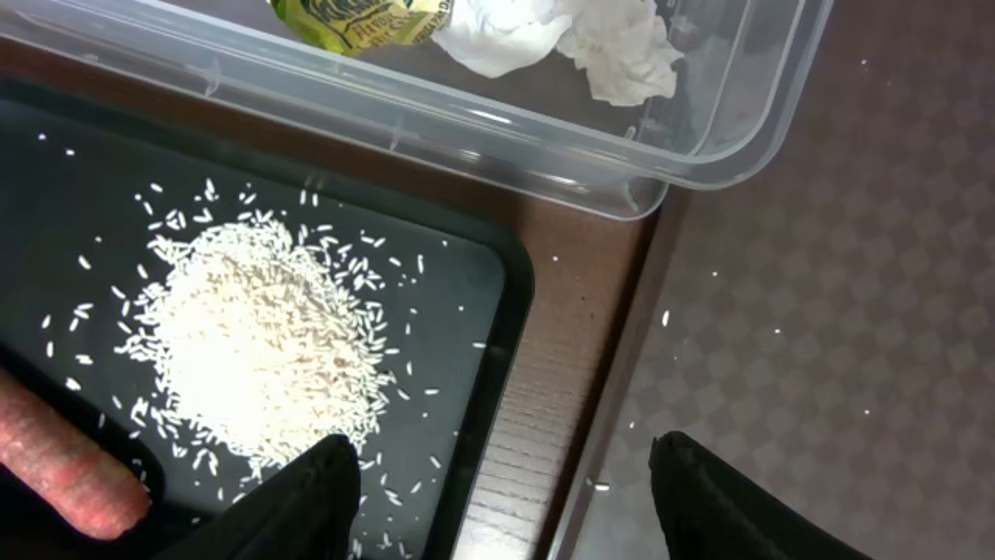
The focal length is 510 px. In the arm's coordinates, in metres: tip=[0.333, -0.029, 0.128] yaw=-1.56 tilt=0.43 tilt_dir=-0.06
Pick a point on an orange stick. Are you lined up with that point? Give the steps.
Orange stick: at (55, 469)
Where the gripper would land: (489, 345)
Gap right in the picture: about -0.181 m
Gap up in the picture: about -0.049 m
Picture right, in the arm's axes = (cos(yaw), sin(yaw)) = (cos(-1.56), sin(-1.56)) = (0.011, -1.000)
Picture up, in the arm's axes = (-sin(yaw), cos(yaw)) = (1.000, 0.011)
Move = gap right * picture right + gap up * picture up = -0.181 * (0.011, -1.000) + (-0.049) * (1.000, 0.011) = (-0.051, 0.180) m
Goal = tip + move = (0.333, -0.029) + (-0.051, 0.180) = (0.282, 0.151) m
Length of the move = sqrt((-0.051)^2 + 0.180^2) = 0.187 m
Lined up (within 0.02 m)? 0.187 >= 0.02, so no
